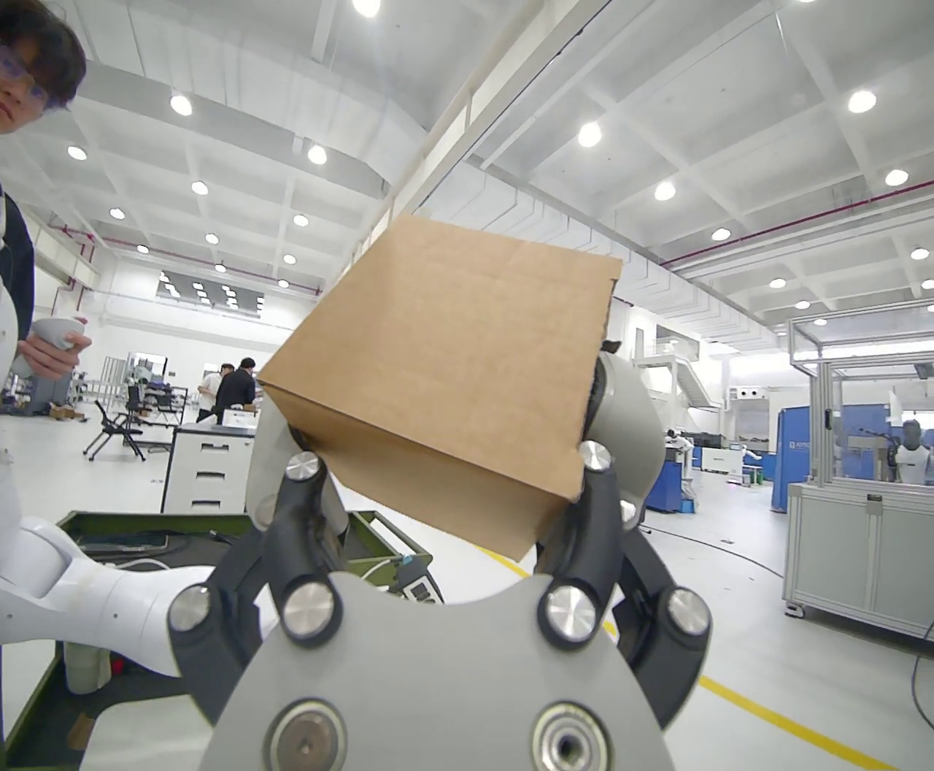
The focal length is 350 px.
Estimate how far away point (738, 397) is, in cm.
716.2
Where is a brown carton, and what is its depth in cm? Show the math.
Pixel: (439, 378)
Endpoints: (279, 349), (584, 412)
Size in pixels = sqrt((584 - 279)^2 + (412 - 349)^2) = 311 px
Actual size ≈ 7.7 cm
Distance = focal length * actual size / size in pixels = 350 * 7.7 / 311 = 8.7 cm
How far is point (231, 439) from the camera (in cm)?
153.4
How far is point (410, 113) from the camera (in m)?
4.116
